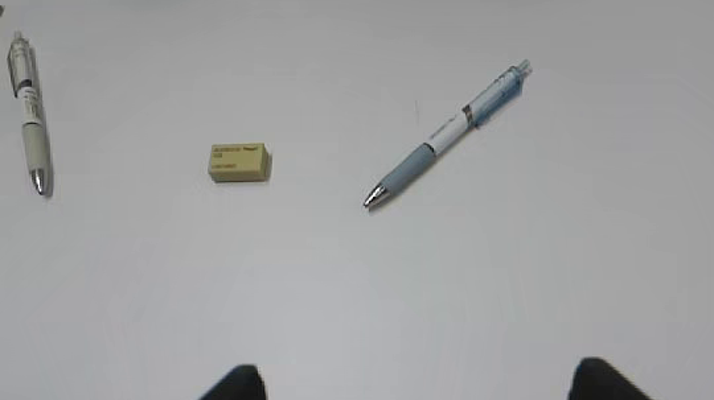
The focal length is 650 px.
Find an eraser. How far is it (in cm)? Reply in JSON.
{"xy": [241, 163], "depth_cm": 38.6}
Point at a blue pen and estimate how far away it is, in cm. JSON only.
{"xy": [450, 132], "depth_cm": 39.0}
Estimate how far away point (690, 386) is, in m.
0.322
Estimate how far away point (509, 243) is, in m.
0.363
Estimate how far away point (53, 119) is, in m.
0.423
